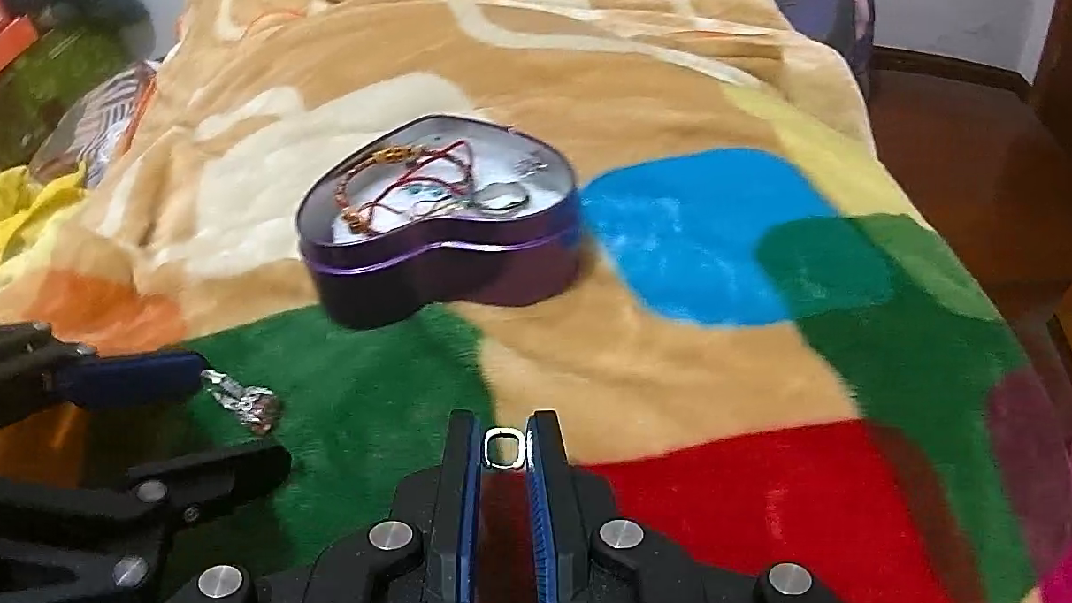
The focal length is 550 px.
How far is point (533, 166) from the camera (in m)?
0.205
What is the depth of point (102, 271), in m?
0.219
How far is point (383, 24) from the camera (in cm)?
33.8
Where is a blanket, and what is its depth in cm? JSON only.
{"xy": [783, 370], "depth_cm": 14.5}
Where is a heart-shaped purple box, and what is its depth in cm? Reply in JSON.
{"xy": [493, 247], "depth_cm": 17.3}
